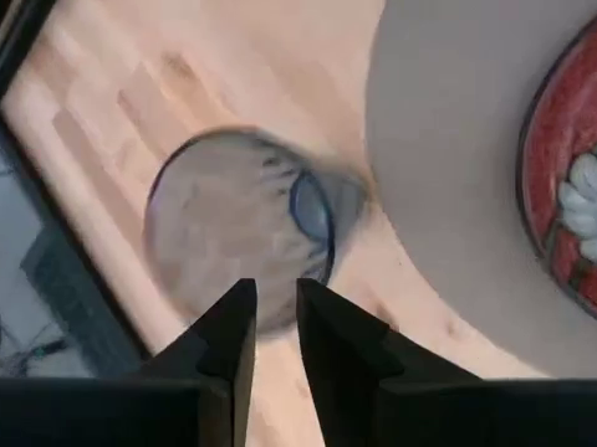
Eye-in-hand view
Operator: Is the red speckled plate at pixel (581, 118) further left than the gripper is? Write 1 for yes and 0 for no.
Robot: 0
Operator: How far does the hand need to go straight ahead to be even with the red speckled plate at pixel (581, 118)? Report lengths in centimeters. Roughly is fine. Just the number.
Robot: 13
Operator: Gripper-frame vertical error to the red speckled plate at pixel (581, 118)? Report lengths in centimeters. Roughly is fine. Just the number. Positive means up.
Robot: 4
